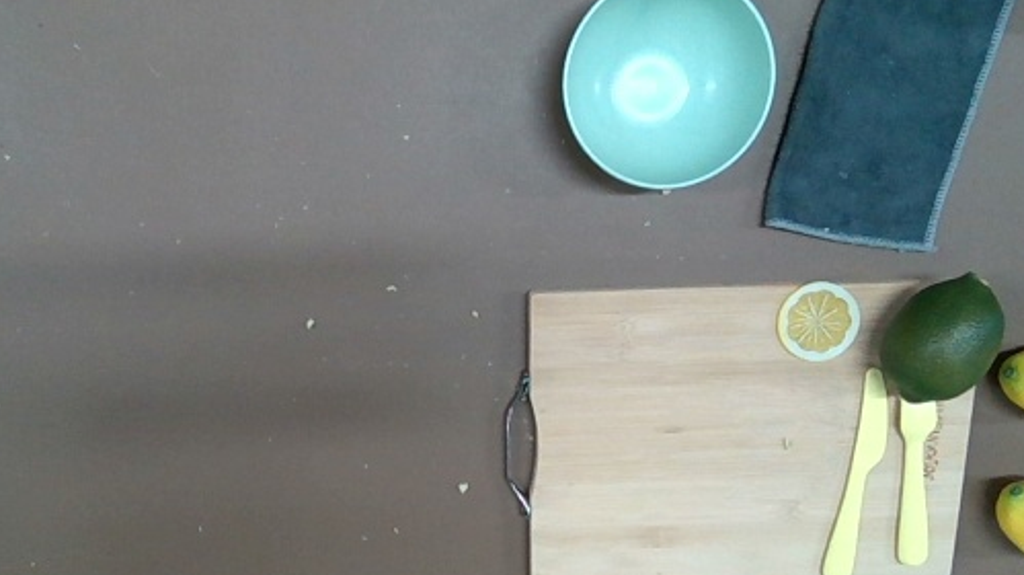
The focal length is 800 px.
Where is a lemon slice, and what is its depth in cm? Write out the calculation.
Position in the image: (819, 319)
Endpoints: (776, 321), (858, 321)
Span in pixels = 858 − 776 = 82 px
Real span ≈ 5.9 cm
Depth = focal length × real span ÷ span in pixels = 800 × 5.9 ÷ 82 = 57.6 cm
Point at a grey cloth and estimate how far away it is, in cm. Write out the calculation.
Position in the image: (908, 46)
Endpoints: (812, 27), (982, 88)
Span in pixels = √((982 − 812)² + (88 − 27)²) = 181 px
Real span ≈ 12.6 cm
Depth = focal length × real span ÷ span in pixels = 800 × 12.6 ÷ 181 = 55.7 cm
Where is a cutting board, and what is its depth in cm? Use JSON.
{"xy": [694, 446], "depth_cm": 59.3}
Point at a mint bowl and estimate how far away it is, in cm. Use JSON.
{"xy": [667, 74], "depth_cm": 53.3}
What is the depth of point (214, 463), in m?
0.618
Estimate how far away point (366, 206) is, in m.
0.570
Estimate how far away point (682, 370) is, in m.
0.580
